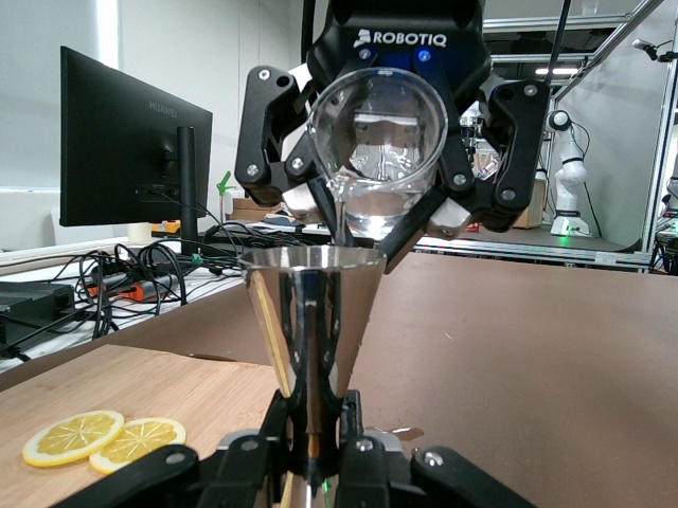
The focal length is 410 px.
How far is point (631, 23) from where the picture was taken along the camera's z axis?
7.183 feet

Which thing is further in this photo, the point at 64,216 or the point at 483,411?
the point at 64,216

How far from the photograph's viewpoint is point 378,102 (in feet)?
0.59

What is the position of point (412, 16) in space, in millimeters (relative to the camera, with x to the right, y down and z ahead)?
(34, -118, 199)

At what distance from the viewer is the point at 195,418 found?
314 millimetres

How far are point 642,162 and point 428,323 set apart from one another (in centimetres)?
187.6

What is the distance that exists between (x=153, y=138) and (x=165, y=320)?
0.57 metres

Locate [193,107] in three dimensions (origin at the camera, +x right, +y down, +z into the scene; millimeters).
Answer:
(-416, -422, 1139)

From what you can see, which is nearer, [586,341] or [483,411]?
[483,411]

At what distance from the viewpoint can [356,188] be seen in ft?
0.56

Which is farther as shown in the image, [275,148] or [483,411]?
[483,411]

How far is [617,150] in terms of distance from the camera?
2.24m

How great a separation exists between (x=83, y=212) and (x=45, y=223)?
5.983ft

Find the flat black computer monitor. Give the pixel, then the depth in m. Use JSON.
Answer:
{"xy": [131, 143], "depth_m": 0.892}

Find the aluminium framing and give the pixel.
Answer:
(593, 58)

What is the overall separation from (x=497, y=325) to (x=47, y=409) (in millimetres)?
572

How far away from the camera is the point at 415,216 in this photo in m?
0.18

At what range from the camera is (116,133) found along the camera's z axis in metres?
0.84

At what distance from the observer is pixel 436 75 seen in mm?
190
